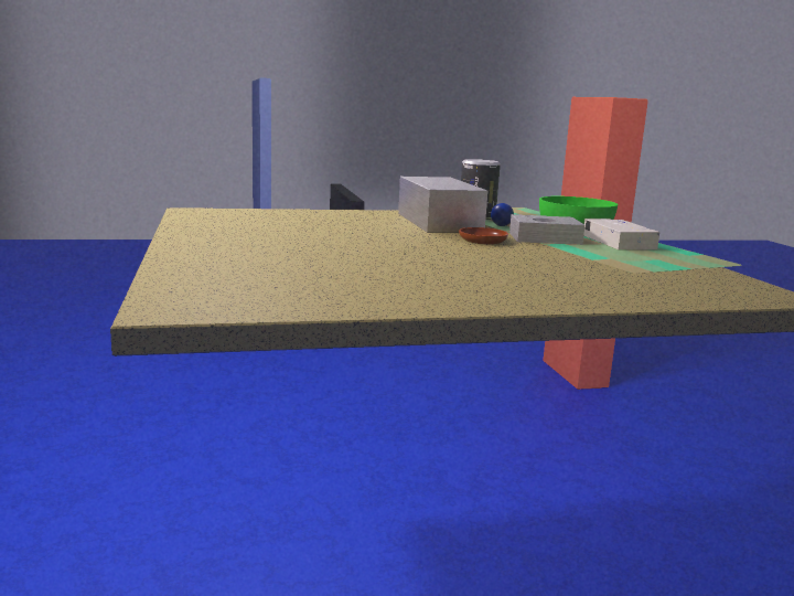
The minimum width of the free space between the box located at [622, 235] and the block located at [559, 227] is 1.0 inches.
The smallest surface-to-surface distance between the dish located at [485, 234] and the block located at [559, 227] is 0.7 inches.
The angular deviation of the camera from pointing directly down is 74°.
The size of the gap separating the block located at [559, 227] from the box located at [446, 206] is 1.8 inches.
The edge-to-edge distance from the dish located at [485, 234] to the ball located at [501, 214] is 4.0 inches.
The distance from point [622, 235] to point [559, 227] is 3.9 inches.
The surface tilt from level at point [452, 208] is 90°.
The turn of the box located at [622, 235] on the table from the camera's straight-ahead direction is 13°.
